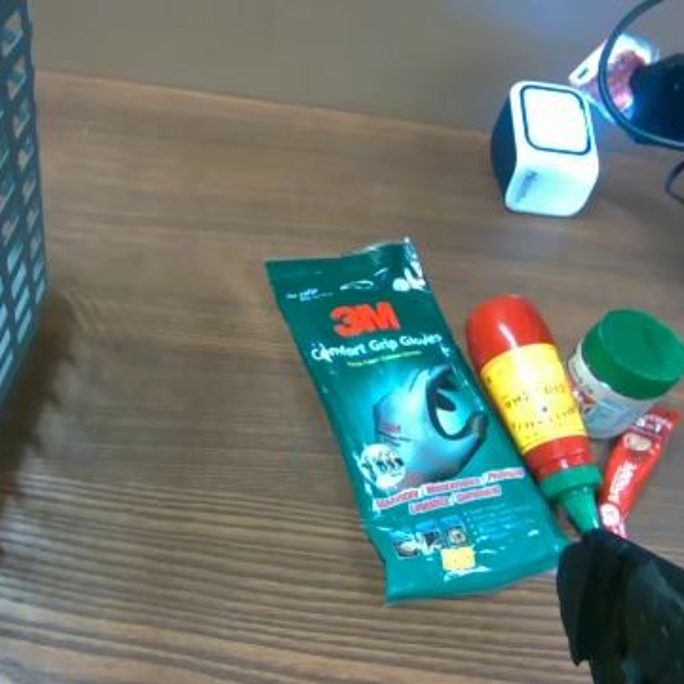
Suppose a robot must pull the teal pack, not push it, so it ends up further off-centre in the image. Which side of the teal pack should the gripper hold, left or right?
right

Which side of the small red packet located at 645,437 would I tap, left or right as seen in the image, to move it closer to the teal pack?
right

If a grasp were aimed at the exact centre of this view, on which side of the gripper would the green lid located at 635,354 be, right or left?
right

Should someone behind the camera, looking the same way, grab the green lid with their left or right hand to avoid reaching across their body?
right

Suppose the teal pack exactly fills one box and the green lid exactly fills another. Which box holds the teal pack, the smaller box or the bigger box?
the bigger box

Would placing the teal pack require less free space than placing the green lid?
no

